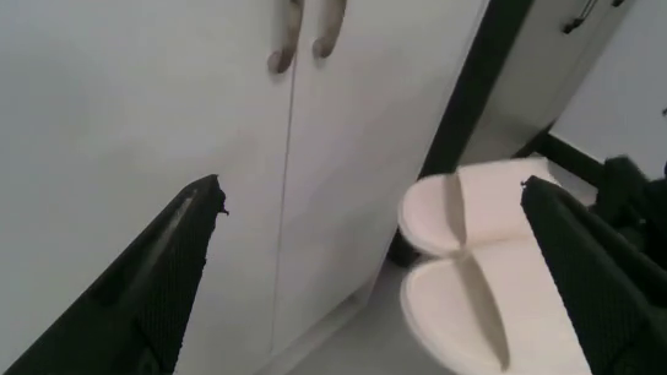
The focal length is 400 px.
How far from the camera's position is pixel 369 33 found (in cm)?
31.0

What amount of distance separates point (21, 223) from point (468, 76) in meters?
0.540

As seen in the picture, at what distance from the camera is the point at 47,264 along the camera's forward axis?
0.602 ft

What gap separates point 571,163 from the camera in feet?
4.501

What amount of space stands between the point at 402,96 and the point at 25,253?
32.5 centimetres

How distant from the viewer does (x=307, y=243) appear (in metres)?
0.367

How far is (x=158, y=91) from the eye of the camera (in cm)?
19.3

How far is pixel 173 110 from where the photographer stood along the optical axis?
203mm

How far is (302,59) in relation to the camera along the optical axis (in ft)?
0.861

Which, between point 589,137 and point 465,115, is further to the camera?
point 589,137

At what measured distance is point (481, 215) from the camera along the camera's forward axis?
0.336 m

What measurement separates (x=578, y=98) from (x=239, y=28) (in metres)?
1.383

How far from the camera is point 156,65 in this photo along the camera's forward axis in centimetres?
18.7

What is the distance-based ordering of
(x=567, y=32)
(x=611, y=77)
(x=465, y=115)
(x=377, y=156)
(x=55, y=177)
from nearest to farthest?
(x=55, y=177) < (x=377, y=156) < (x=465, y=115) < (x=567, y=32) < (x=611, y=77)

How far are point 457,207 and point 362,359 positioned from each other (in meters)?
0.529

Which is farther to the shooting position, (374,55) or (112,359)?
(374,55)

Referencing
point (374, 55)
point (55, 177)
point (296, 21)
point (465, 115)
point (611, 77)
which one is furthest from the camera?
point (611, 77)

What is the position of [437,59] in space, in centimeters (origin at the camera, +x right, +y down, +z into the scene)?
(11.0, -13.8, 43.2)

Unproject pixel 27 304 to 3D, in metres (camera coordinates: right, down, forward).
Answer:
(-0.144, 0.055, 0.184)

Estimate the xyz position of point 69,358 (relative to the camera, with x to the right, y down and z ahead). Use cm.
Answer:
(-4.5, 2.9, 6.6)

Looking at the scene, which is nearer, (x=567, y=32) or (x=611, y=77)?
(x=567, y=32)

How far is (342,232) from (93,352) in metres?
0.353

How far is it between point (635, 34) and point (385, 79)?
1180mm
